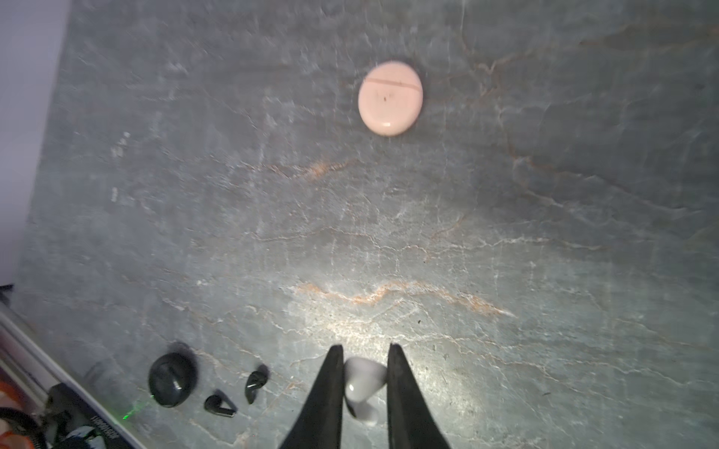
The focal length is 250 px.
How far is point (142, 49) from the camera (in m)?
0.290
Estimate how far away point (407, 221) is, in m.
0.201
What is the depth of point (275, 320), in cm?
23.7
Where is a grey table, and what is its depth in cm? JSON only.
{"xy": [545, 232], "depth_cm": 17.5}
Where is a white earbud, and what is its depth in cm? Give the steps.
Location: (363, 378)
Edges: (355, 418), (368, 359)
Span in pixels = sqrt((368 - 355)^2 + (418 - 359)^2) = 60 px
Actual span: about 2.0 cm
Distance from the camera = focal length * actual span / span in pixels = 250 * 2.0 / 60 = 8.3 cm
